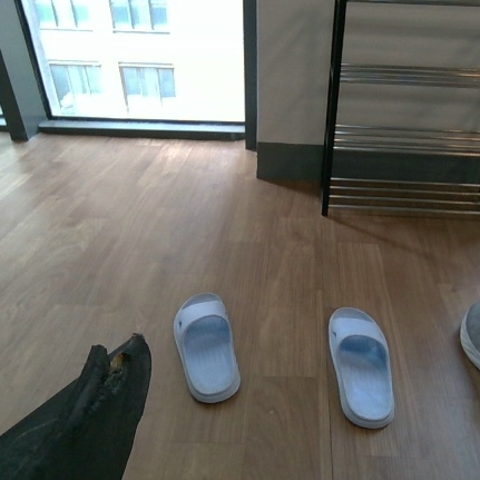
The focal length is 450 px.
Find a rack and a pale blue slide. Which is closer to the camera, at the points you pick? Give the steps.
Rack: at (467, 199), depth ~ 126.3 cm
Pale blue slide: at (202, 325), depth ~ 76.9 cm
Depths: 76.9 < 126.3
Closer to the camera: pale blue slide
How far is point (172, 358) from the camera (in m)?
0.755
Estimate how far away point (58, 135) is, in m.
1.786
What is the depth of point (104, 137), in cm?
176.3
